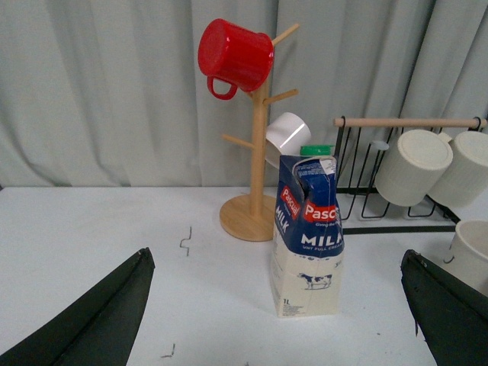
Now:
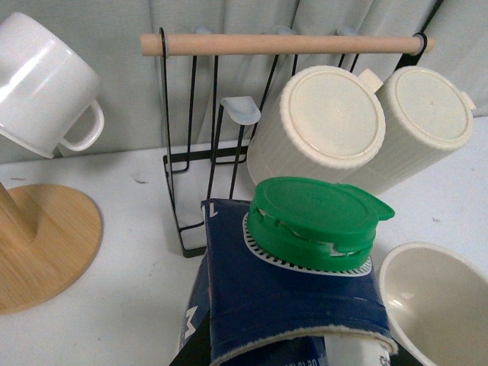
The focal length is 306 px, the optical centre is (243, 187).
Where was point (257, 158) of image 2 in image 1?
[383, 175]
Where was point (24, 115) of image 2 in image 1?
[288, 147]
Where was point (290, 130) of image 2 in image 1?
[402, 153]
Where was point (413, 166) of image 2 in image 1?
[476, 180]
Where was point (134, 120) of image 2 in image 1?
hidden
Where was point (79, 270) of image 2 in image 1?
hidden
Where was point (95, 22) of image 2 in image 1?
[307, 116]
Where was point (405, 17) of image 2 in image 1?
[470, 110]
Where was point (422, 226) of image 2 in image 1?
out of view
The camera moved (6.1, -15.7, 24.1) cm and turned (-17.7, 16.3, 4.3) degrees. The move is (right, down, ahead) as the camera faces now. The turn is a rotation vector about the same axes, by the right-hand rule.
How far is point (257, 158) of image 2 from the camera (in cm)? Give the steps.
In image 1: (383, 175)
Lens distortion: small
Corrected for the turn = (383, 175) rotated by (17.7, -16.3, -4.3) degrees = (288, 73)
Disparity in y = 73 − 158 = -85 px
Pixels from centre = 73 − 187 = -114 px
Depth = (focal length × move down − pixels from centre × move ahead) ÷ disparity = (306 × (-15.7) − (-114) × 24.1) ÷ (-85) = (-4804.2 − (-2747.4)) ÷ (-85) = -2056.8 ÷ (-85) = 24.2 cm
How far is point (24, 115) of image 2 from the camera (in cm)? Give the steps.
In image 1: (288, 147)
Lens distortion: small
Corrected for the turn = (288, 147) rotated by (17.7, -16.3, -4.3) degrees = (193, 43)
Disparity in x = 193 − 24 = 169 px
Pixels from centre = 193 − 243 = -50 px
Depth = (focal length × move right − pixels from centre × move ahead) ÷ disparity = (306 × 6.1 − (-50) × 24.1) ÷ 169 = (1866.6 − (-1205)) ÷ 169 = 3071.6 ÷ 169 = 18.2 cm
